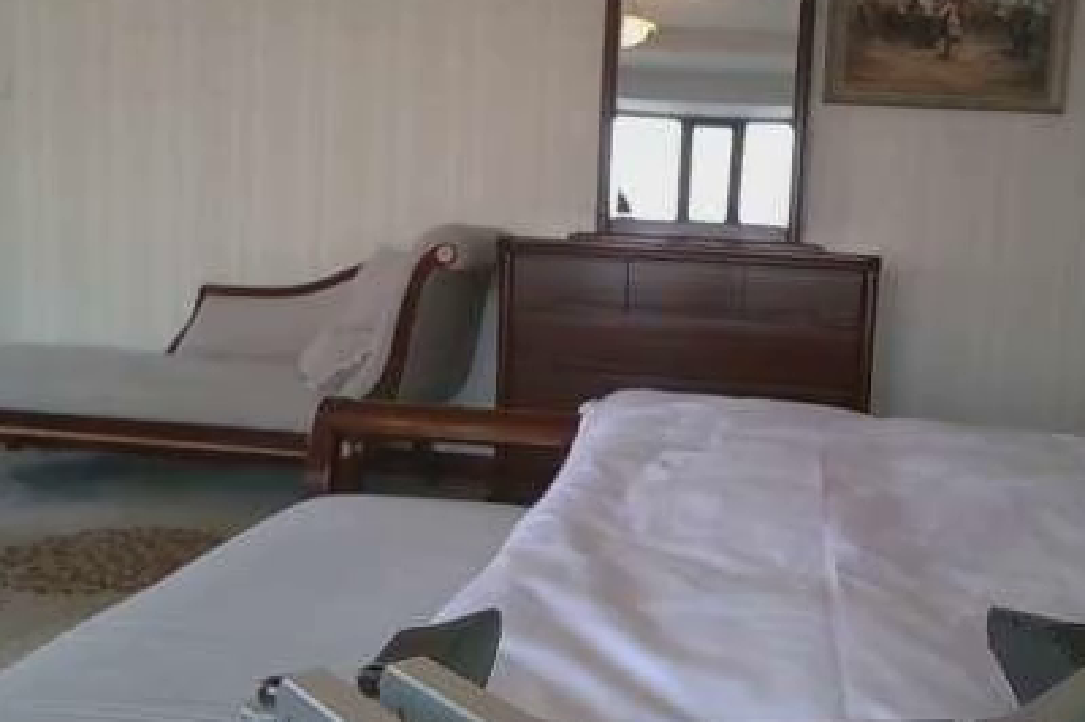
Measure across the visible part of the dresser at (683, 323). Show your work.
Physical span ≈ 111.3 cm
Endpoints: (503, 323), (872, 323)
Apparent span = 872 - 503 = 369 px
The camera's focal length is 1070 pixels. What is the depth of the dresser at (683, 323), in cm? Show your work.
Distance = focal length · physical span / apparent span = 1070 · 111.3 / 369 = 322.7 cm
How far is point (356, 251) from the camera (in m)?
3.754
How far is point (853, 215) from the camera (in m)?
3.627
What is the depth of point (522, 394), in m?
3.289
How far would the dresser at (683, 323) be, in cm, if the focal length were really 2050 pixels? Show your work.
Distance = focal length · physical span / apparent span = 2050 · 111.3 / 369 = 618.3 cm
